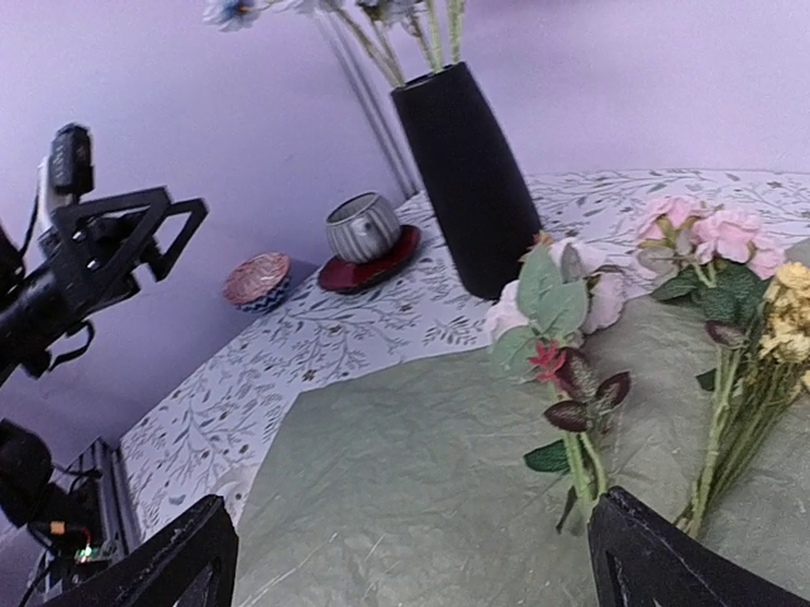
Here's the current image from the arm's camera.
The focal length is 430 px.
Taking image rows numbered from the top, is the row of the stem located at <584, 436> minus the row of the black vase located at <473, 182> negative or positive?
positive

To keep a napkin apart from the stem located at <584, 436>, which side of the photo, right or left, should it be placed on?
left

